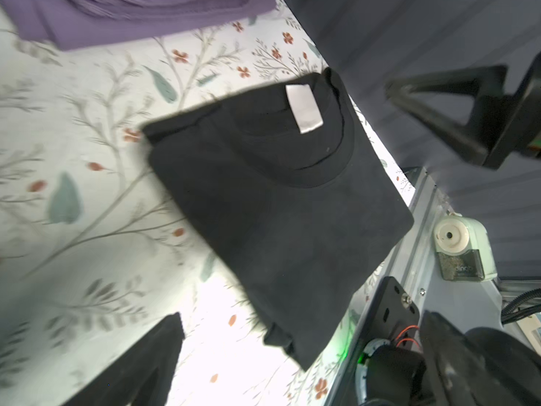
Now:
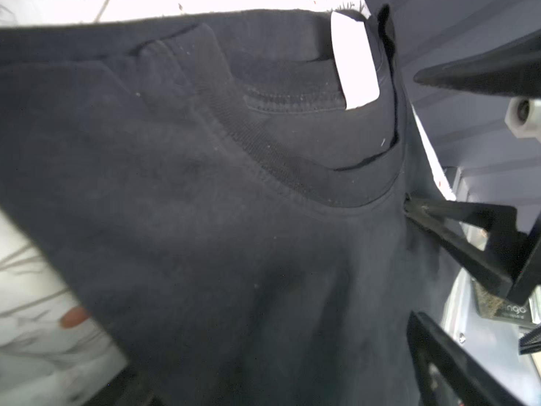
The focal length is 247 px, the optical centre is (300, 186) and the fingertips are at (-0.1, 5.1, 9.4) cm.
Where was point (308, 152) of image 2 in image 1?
[280, 160]
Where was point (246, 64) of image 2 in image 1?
[244, 120]
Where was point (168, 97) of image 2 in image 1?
[211, 140]
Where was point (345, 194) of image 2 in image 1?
[304, 182]
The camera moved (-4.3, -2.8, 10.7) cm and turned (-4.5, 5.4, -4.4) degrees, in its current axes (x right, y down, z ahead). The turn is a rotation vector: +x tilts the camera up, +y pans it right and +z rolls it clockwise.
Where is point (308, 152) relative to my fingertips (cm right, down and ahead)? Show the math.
In image 1: (280, 160)
Lens distortion: small
Corrected for the turn = (280, 160) rotated by (4.5, -5.4, 4.4) degrees = (259, 137)
Shift in x = 259 − 308 = -49 px
Pixels from centre = 259 − 300 = -41 px
Depth = (focal length × move right − pixels from centre × move ahead) ÷ shift = (247 × (-4.3) − (-41) × 10.7) ÷ (-49) = (-1062.1 − (-438.7)) ÷ (-49) = -623.4 ÷ (-49) = 12.7 cm
Right of the camera = (x − centre x) × depth ÷ focal length = (308 − 300) × 12.7 ÷ 247 = 0.4 cm
Down from the camera = (y − centre y) × depth ÷ focal length = (152 − 186) × 12.7 ÷ 247 = -1.7 cm
From the fingertips = (right, down, depth) − fingertips = (0.4, -1.7, 12.7) − (-0.1, 5.1, 9.4) = (0.5, -6.8, 3.3) cm
Would the fingertips close on that exact spot? no
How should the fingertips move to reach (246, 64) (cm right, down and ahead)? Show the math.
In image 1: (244, 120)
Lens distortion: small, but non-square pixels can throw off triangulation
Depth by eye ≈ 10.9 cm
Right of the camera ≈ -2.4 cm
Down from the camera ≈ -5.0 cm
From the fingertips = (right, down, depth) − fingertips = (-2.4, -5.0, 10.9) − (-0.1, 5.1, 9.4) = (-2.3, -10.1, 1.5) cm
Would the fingertips close on that exact spot? no
